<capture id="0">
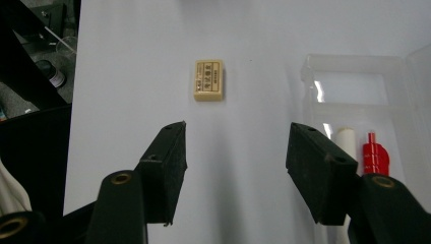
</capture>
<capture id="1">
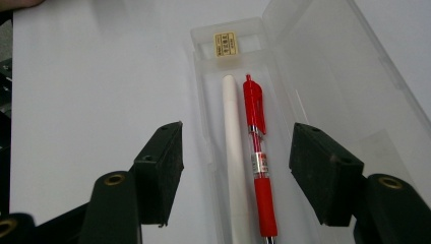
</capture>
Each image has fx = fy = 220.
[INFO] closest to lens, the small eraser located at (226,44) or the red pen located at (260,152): The red pen.
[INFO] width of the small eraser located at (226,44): 0.021 m.
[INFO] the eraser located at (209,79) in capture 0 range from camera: 0.178 m.
